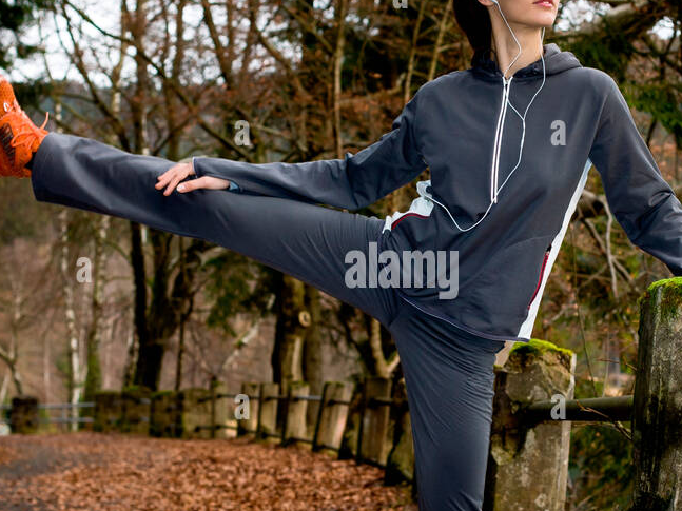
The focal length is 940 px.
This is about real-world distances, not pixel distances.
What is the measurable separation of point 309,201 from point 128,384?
28.3 metres

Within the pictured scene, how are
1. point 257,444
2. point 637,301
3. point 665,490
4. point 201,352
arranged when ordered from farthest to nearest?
1. point 201,352
2. point 257,444
3. point 637,301
4. point 665,490

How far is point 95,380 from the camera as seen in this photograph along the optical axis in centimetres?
2864

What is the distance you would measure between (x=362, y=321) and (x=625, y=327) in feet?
27.5

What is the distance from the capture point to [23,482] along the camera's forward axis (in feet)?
40.0

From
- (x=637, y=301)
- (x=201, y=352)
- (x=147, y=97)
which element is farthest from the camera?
(x=201, y=352)

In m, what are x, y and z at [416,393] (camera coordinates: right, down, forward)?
(0.21, 0.38, 2.58)

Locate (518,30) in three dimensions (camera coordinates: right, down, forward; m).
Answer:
(0.52, -0.65, 2.75)

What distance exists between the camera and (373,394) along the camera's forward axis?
10098 mm

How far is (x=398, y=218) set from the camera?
2714 millimetres

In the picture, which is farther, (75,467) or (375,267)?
(75,467)

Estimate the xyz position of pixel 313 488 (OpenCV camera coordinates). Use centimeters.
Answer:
(-28, 237, 944)

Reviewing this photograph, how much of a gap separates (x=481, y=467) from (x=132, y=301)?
27822 millimetres

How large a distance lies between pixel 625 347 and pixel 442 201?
4233 mm

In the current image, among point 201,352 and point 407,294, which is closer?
point 407,294

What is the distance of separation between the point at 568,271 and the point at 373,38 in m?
7.97

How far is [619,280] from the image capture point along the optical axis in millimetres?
7663

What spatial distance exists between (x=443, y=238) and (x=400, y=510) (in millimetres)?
5169

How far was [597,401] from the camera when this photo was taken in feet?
9.04

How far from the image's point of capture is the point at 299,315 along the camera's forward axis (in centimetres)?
1739

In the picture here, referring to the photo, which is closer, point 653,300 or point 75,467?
point 653,300

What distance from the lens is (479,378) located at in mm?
2547

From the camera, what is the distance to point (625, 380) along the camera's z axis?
6.01 m
